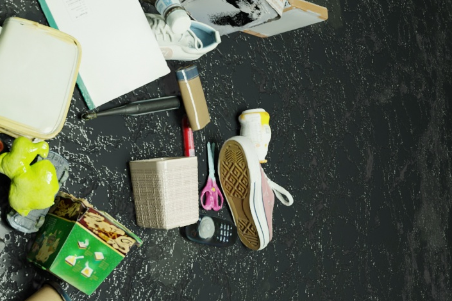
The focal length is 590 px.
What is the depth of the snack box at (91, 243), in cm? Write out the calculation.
Edges: (55, 197), (139, 245)
Real size across the line of sight ≈ 13.9 cm
Size in pixels = sqrt((139 - 55)^2 + (245 - 197)^2) = 97 px
Depth = focal length * real size / size in pixels = 590 * 13.9 / 97 = 84.5 cm
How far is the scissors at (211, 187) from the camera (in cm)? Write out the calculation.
Edges: (212, 142), (212, 211)
Real size across the line of sight ≈ 13.1 cm
Size in pixels = 211 - 142 = 69 px
Depth = focal length * real size / size in pixels = 590 * 13.1 / 69 = 112.0 cm
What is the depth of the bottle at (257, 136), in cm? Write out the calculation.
Edges: (255, 108), (261, 163)
Real size across the line of sight ≈ 11.2 cm
Size in pixels = sqrt((261 - 255)^2 + (163 - 108)^2) = 55 px
Depth = focal length * real size / size in pixels = 590 * 11.2 / 55 = 120.1 cm
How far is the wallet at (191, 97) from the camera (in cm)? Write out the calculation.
Edges: (184, 67), (200, 129)
Real size across the line of sight ≈ 11.8 cm
Size in pixels = sqrt((200 - 184)^2 + (129 - 67)^2) = 64 px
Depth = focal length * real size / size in pixels = 590 * 11.8 / 64 = 108.8 cm
